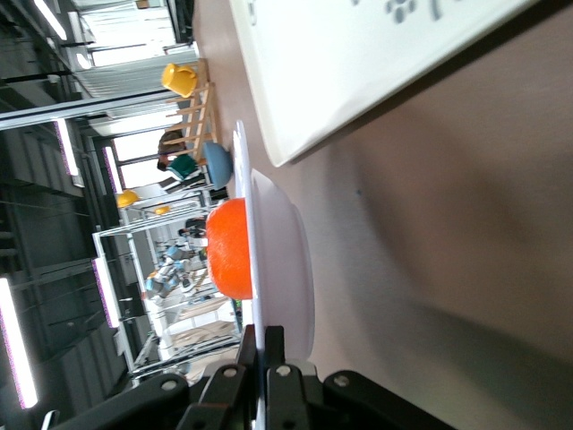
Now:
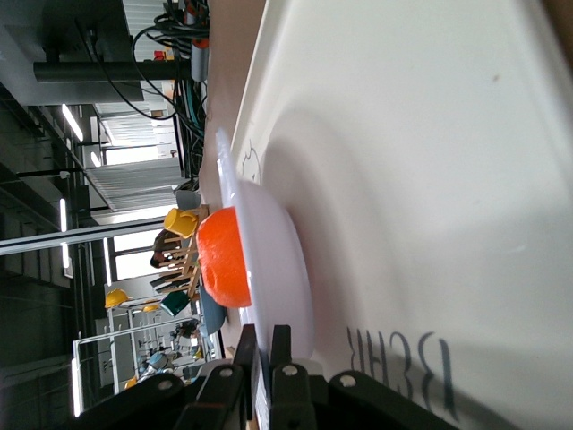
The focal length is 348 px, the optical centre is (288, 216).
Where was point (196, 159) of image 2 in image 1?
[188, 7]
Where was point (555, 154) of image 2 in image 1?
out of view
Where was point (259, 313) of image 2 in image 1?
moved
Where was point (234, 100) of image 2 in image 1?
out of view
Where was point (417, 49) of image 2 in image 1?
out of view
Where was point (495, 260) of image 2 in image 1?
out of view
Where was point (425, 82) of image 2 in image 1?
out of view
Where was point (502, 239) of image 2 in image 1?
out of view
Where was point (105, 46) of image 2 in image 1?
out of view
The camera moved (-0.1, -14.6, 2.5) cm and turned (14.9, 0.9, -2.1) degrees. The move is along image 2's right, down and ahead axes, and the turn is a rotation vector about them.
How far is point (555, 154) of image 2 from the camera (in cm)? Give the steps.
Same point in image 1: out of view, so can't triangulate
Estimated depth ≈ 6.7 cm
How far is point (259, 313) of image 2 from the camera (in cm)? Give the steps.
Same point in image 1: it moved, so can't triangulate
Estimated depth ≈ 14.8 cm
